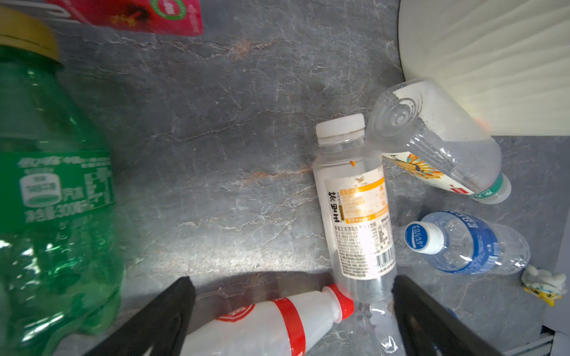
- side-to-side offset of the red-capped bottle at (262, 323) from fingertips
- left 19mm
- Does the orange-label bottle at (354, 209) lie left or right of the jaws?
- right
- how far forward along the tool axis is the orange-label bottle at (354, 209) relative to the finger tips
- 66mm
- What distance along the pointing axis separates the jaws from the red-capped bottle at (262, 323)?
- 30mm
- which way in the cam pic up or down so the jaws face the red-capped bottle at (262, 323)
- down
